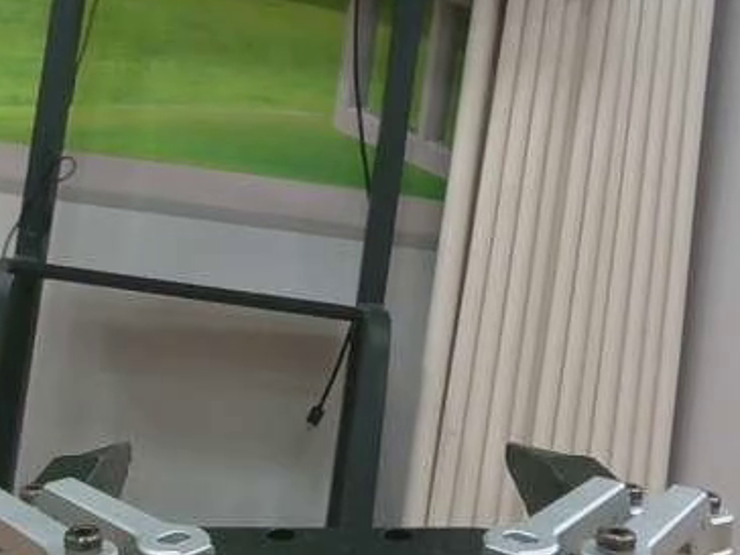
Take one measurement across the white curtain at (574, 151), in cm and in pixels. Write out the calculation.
Real size ≈ 32.1 cm
Edge pixels: (486, 141), (696, 167)
Size in pixels = √((696 − 486)² + (167 − 141)²) = 212 px
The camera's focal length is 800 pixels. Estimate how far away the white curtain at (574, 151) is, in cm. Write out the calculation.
Depth = focal length × real size / size in pixels = 800 × 32.1 / 212 = 121.1 cm
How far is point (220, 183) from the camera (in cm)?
132.2
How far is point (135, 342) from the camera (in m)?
1.324
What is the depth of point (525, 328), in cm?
118.2
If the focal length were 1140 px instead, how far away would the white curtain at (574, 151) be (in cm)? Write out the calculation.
Depth = focal length × real size / size in pixels = 1140 × 32.1 / 212 = 172.6 cm
